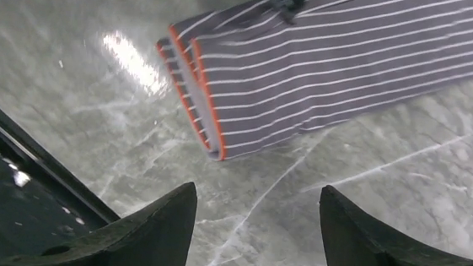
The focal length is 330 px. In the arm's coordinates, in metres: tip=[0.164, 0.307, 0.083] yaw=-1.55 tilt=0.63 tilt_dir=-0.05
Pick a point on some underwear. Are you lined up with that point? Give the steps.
Underwear: at (397, 25)
Spot straight below the gripper: (255, 153)
Offset right in the picture ≈ 0.085 m
Offset up in the picture ≈ 0.078 m
Picture right, in the arm's axes = (cos(yaw), sin(yaw)) = (cos(-1.55), sin(-1.55)) = (0.021, -1.000)
Picture up, in the arm's axes = (-sin(yaw), cos(yaw)) = (1.000, 0.021)
Move = offset right * picture right + offset up * picture up = 0.085 * (0.021, -1.000) + 0.078 * (1.000, 0.021) = (0.080, -0.083) m
Goal = tip + move = (0.164, 0.307) + (0.080, -0.083) = (0.244, 0.224) m
Length of the move = sqrt(0.080^2 + (-0.083)^2) = 0.115 m
Lined up (within 0.02 m)? 0.115 >= 0.02, so no
